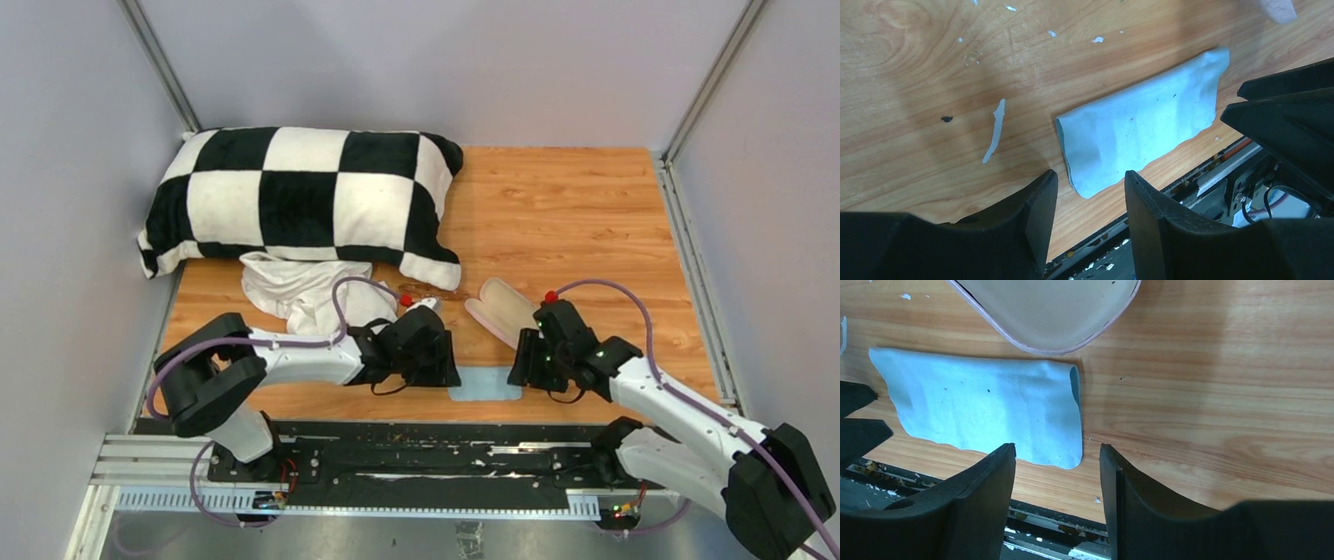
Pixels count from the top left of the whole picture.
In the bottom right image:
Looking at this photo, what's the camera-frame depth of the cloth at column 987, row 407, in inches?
6.9 in

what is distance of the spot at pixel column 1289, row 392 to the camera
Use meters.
0.125 m

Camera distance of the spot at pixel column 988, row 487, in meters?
0.097 m

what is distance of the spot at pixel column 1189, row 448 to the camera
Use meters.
0.151 m

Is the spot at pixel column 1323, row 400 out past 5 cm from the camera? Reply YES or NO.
YES

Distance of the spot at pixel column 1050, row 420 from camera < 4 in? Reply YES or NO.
NO

